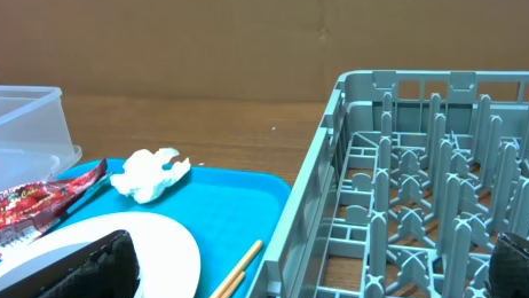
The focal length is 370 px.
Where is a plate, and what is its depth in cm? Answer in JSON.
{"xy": [166, 246], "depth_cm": 32.7}
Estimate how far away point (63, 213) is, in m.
0.39
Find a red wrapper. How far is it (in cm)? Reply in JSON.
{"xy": [10, 218], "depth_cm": 35.7}
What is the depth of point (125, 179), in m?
0.41
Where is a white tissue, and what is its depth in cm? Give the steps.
Pixel: (145, 180)
Edge pixels: (127, 195), (173, 149)
Apparent size = sqrt((173 - 127)^2 + (195 - 149)^2) = 65 px
Physical size: about 6.9 cm
Depth = focal length * physical size / apparent size = 370 * 6.9 / 65 = 39.3 cm
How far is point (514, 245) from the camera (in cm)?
8.5
